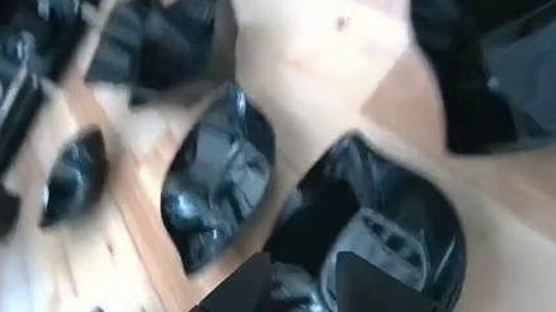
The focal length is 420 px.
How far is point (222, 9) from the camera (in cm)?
27.5
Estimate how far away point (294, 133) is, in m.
0.238
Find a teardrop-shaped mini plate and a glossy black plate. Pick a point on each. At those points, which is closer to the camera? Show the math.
Teardrop-shaped mini plate: at (219, 176), depth ~ 23.5 cm
Glossy black plate: at (366, 209), depth ~ 15.5 cm
Compare the depths: 15.5 < 23.5
Closer: glossy black plate
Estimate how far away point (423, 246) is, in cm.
14.0
